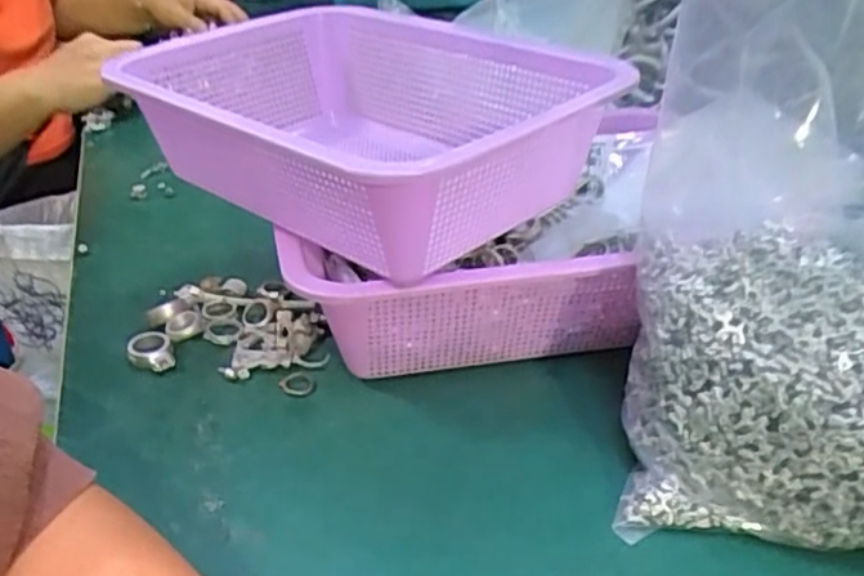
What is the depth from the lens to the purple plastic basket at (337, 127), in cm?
44.8
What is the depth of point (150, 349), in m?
0.47
